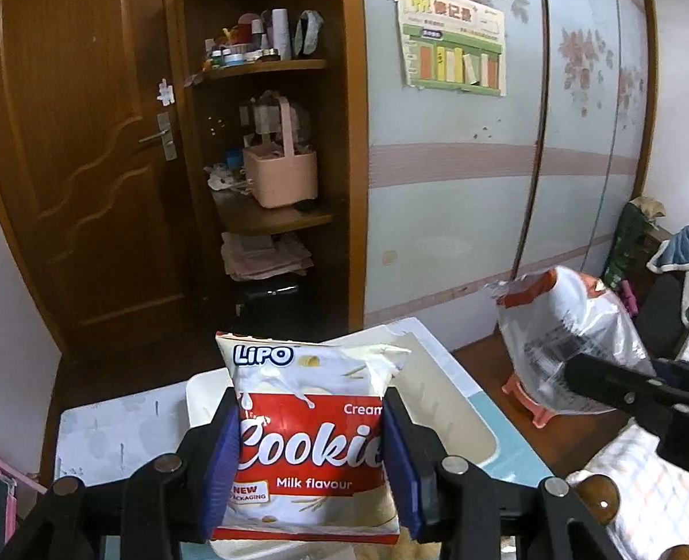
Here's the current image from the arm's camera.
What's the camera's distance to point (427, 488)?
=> The range from the camera to point (427, 488) is 7.0 cm.
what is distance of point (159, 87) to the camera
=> The distance between the lens and point (159, 87) is 104.0 cm.
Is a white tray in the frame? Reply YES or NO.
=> YES
